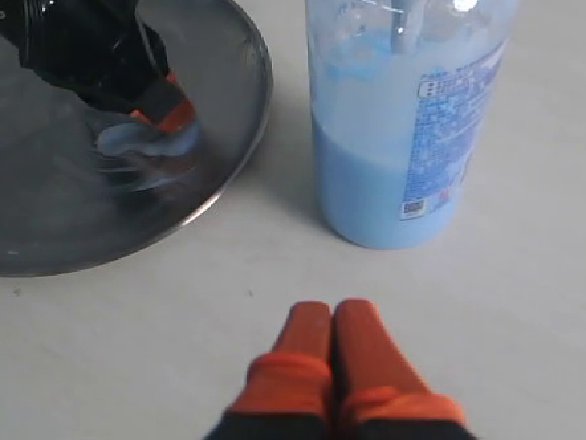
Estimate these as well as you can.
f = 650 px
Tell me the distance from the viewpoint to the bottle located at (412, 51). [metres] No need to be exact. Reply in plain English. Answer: The z-distance from the camera to the bottle located at (412, 51) is 0.24 m.
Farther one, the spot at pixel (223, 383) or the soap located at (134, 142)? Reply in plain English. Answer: Looking at the spot at pixel (223, 383) and the soap located at (134, 142), the one further back is the soap located at (134, 142).
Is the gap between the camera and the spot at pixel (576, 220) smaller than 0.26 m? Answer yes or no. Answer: no
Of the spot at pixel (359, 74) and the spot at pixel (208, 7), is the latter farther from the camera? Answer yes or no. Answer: yes
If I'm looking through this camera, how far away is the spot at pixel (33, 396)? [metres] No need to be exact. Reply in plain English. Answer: The spot at pixel (33, 396) has a depth from the camera of 0.34 m.
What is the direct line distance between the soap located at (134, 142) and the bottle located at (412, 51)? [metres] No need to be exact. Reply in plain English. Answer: The segment joining the soap located at (134, 142) and the bottle located at (412, 51) has a length of 0.22 m.
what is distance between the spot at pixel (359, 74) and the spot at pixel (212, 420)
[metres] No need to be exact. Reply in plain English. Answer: The spot at pixel (359, 74) and the spot at pixel (212, 420) sit about 0.19 m from each other.
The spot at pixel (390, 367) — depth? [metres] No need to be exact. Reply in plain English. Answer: The spot at pixel (390, 367) appears at a camera distance of 0.09 m.
